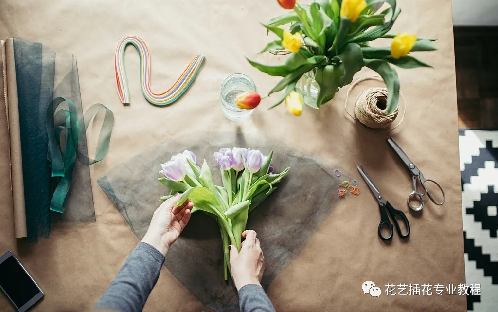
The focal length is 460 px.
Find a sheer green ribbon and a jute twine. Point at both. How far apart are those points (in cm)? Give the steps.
Sheer green ribbon: pixel (72, 143), depth ≈ 107.9 cm
Jute twine: pixel (374, 107), depth ≈ 101.8 cm
Gap in the image plane ≈ 69.3 cm
Depth gap = 107.9 - 101.8 = 6.1 cm
Total distance = √(gap in the image plane² + depth gap²) = √(69.3² + 6.1²) = 69.6 cm
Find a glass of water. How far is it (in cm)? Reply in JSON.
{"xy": [232, 92], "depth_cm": 108.8}
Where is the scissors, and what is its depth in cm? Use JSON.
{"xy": [389, 208], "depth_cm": 109.8}
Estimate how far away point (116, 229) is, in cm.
108.2
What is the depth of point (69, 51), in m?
1.113
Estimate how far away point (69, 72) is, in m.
1.108
